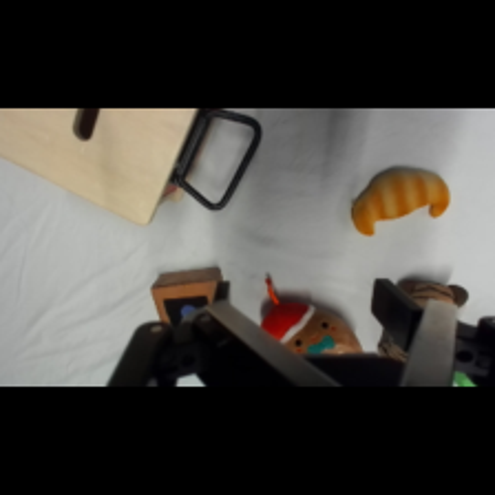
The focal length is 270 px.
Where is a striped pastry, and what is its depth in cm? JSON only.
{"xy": [396, 193], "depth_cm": 30.9}
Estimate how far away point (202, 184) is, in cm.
33.9
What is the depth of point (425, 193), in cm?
30.6
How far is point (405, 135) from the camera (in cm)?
30.5
